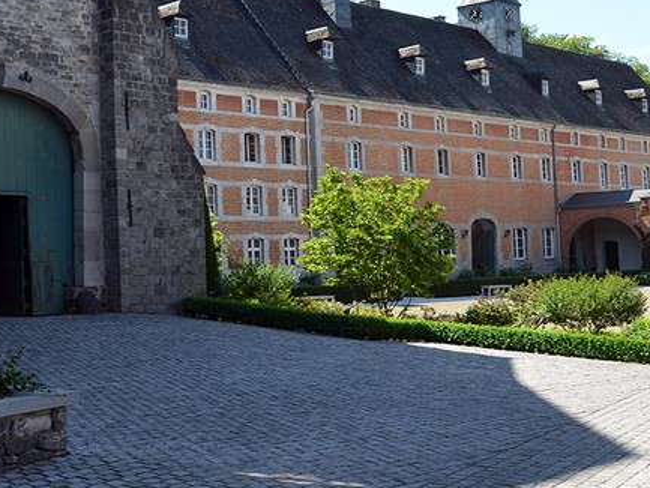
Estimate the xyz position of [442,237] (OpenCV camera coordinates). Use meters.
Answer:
(2.33, -0.12, 20.74)

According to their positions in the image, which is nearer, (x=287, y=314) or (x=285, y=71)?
(x=287, y=314)

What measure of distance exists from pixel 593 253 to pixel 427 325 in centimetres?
3396

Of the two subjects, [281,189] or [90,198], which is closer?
[90,198]

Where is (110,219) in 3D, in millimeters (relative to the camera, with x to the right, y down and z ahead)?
(-3800, -426, 18245)

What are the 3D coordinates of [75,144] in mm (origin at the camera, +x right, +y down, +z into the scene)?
(-4407, -1752, 18171)

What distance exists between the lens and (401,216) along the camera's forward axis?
20.3m

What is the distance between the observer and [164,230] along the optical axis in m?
19.0

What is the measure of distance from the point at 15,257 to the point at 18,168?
1566 millimetres

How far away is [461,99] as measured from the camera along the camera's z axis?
1678 inches

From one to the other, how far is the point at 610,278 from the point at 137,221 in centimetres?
889

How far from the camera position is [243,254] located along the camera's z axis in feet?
111

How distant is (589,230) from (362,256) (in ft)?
105

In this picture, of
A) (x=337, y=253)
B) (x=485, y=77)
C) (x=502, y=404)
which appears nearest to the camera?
(x=502, y=404)

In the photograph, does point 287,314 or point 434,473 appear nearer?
point 434,473

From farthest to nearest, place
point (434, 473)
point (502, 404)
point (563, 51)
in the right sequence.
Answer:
point (563, 51) → point (502, 404) → point (434, 473)

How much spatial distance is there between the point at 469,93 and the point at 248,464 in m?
36.7

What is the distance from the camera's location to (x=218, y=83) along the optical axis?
32338 mm

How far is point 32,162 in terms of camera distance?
17.5 meters

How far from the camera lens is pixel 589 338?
16249mm

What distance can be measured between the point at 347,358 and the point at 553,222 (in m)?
34.3

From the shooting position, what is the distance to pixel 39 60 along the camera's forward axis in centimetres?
1737

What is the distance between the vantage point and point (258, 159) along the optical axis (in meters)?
34.1
